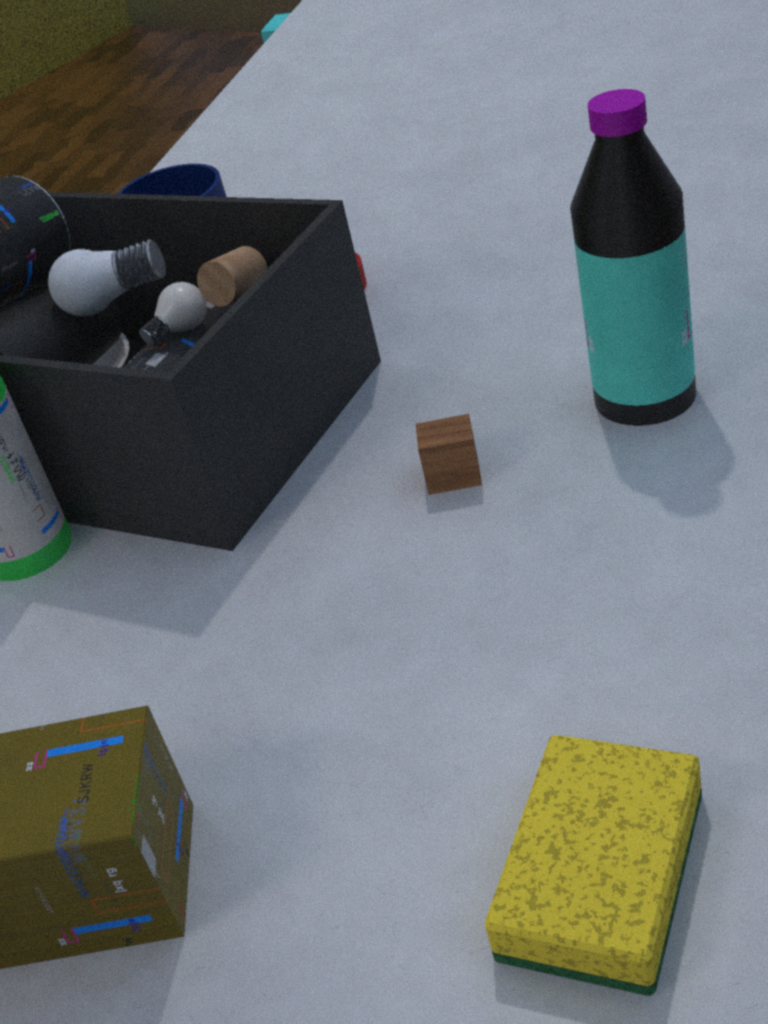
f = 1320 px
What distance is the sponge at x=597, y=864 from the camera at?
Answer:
About 52.1 cm
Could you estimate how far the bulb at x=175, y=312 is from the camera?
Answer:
About 82.8 cm
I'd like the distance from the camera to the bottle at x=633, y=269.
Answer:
About 71.6 cm
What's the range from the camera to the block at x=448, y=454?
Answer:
About 75.3 cm
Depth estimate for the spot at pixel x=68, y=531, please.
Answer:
About 80.5 cm
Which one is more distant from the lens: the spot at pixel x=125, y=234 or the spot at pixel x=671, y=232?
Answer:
The spot at pixel x=125, y=234
